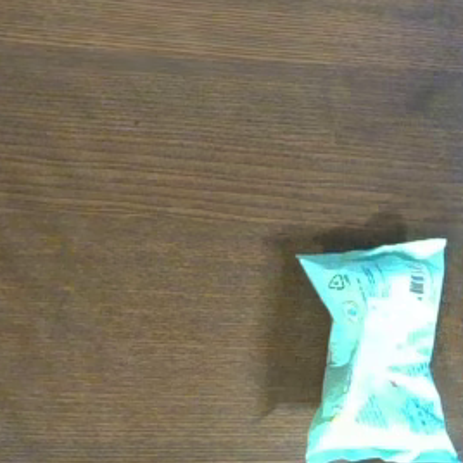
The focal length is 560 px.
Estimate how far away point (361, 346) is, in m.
0.289
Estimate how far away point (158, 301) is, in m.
0.326
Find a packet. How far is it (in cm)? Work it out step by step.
Position in the image: (379, 285)
Opposite edges: (368, 250), (383, 459)
Span in pixels = sqrt((383 - 368)^2 + (459 - 250)^2) = 210 px
Real span: about 11.0 cm
Distance = focal length * real span / span in pixels = 560 * 11.0 / 210 = 29.3 cm
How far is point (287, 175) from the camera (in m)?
0.341
